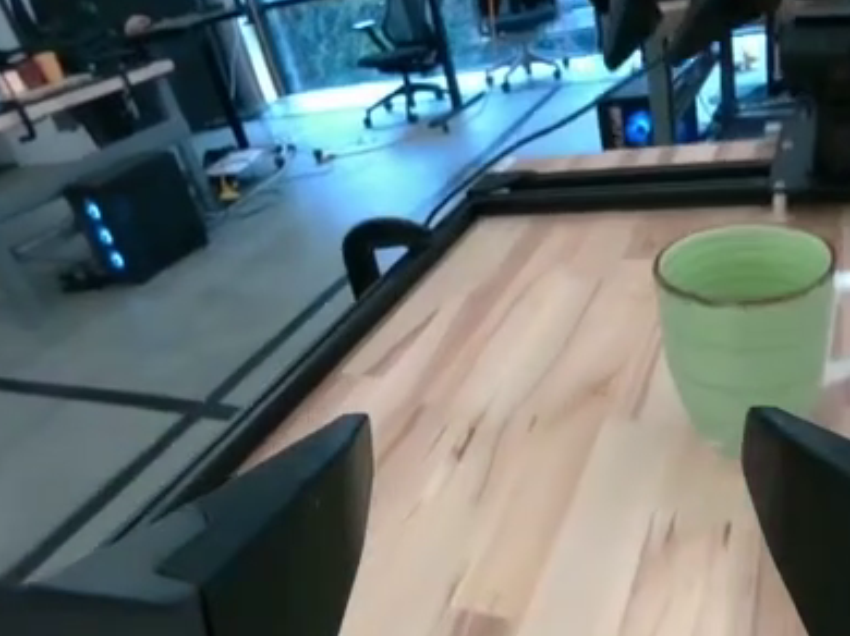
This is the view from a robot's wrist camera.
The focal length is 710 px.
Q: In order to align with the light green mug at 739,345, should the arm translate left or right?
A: Right.
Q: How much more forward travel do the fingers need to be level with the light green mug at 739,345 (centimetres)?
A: 20.9 cm.
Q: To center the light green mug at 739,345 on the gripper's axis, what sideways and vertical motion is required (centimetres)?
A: Right by 10.6 cm, down by 6.8 cm.
